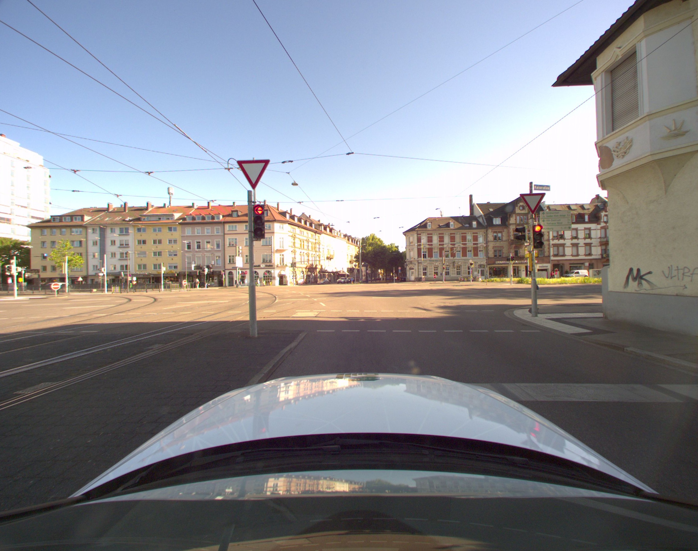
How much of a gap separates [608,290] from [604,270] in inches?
22.9

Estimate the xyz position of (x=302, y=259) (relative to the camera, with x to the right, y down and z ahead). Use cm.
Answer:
(-1311, -368, 6628)

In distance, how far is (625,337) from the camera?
5.74 m

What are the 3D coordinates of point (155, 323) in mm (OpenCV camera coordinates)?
(-6365, 1568, 8374)

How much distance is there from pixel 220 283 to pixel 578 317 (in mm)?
62653

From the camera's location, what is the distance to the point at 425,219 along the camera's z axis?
62.0 m

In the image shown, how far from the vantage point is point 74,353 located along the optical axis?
5209 millimetres

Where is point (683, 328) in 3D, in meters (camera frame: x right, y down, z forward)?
(7.33, 1.19, 5.81)

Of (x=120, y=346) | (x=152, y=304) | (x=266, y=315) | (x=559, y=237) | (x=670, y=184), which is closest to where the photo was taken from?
(x=120, y=346)

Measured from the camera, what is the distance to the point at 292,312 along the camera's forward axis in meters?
10.3

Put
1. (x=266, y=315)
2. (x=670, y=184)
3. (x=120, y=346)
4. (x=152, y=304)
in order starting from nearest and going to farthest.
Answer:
1. (x=120, y=346)
2. (x=670, y=184)
3. (x=266, y=315)
4. (x=152, y=304)

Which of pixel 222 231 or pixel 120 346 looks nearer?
pixel 120 346

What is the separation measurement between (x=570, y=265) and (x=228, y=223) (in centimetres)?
7562

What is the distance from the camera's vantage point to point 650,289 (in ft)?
21.3

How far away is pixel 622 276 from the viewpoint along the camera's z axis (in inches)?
283

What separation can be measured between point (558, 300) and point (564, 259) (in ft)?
183

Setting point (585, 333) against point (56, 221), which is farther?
point (56, 221)

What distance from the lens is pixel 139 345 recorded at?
5.61m

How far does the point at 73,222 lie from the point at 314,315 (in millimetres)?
81028

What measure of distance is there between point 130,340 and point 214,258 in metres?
58.4

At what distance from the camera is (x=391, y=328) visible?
23.8ft

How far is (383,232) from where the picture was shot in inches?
942

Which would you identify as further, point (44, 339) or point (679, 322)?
point (44, 339)
